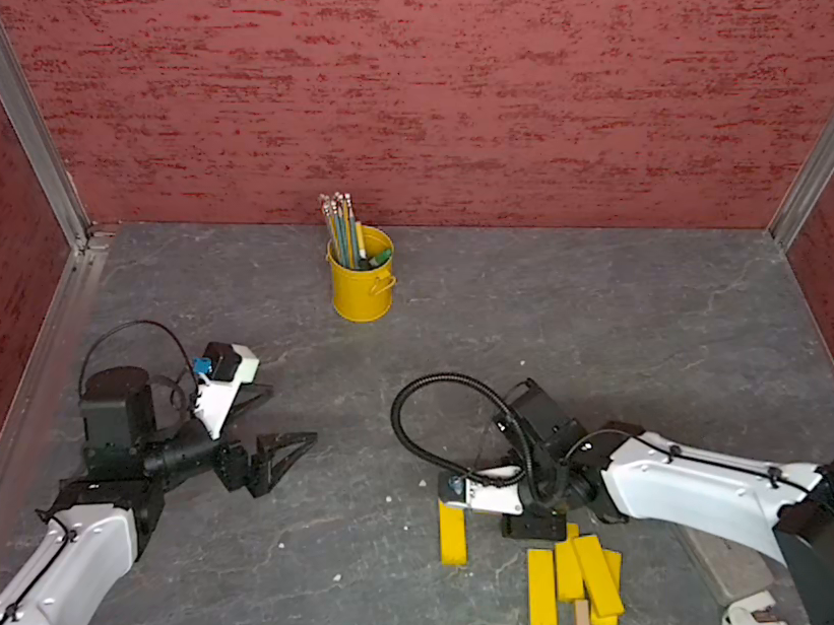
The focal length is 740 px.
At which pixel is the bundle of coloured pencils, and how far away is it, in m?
(344, 233), 1.040 m
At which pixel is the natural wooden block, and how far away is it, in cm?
(583, 619), 82.6 cm
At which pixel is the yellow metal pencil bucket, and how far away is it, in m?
(361, 291), 1.061 m
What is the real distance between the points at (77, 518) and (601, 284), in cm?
84.8
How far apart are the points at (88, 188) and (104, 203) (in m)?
0.038
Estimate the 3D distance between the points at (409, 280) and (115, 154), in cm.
50.4
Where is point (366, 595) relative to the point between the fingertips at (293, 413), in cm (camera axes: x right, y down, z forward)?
8.1, 21.7, 3.1
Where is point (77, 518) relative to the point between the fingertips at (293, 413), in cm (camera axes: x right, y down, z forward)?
-14.1, 5.0, -23.1
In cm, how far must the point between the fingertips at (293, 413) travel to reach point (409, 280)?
40.6
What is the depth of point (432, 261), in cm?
120.6
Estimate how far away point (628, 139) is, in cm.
111.7
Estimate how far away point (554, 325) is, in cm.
112.4
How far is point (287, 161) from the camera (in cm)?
115.7
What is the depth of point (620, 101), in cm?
106.7
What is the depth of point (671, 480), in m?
0.589
